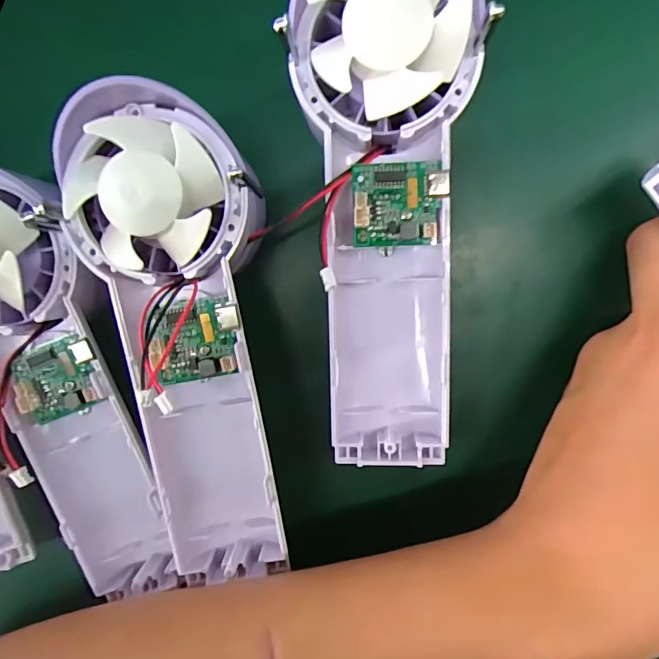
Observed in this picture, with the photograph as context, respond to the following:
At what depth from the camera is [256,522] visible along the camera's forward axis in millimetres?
178

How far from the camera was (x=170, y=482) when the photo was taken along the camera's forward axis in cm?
16.5

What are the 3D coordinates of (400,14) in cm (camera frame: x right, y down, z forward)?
(2.1, -9.4, 13.6)

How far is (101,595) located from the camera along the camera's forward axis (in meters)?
0.176

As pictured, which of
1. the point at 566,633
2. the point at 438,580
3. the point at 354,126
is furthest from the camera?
the point at 354,126

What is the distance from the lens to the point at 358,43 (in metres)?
0.137

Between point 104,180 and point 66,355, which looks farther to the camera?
point 66,355

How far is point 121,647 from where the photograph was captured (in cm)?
14.1

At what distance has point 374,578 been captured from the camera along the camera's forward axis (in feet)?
0.473

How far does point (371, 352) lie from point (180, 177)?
8.8 centimetres

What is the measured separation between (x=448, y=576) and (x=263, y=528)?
0.247 ft

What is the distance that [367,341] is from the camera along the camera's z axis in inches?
6.63

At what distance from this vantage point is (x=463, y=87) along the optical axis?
0.153m

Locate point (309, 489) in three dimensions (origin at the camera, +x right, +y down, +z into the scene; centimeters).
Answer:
(-0.8, 6.5, 18.4)

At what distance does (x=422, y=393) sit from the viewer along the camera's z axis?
0.171 m

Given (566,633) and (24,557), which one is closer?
(566,633)

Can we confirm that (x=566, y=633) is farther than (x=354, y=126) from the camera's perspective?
No

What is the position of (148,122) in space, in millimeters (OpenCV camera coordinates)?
(-59, -67, 148)

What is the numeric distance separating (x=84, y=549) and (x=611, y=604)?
176mm

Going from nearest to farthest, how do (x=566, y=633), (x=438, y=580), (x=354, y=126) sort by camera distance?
(x=566, y=633) → (x=438, y=580) → (x=354, y=126)

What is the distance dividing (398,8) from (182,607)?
199mm

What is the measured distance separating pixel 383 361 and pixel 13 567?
0.526 ft

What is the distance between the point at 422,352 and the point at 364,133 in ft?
0.263
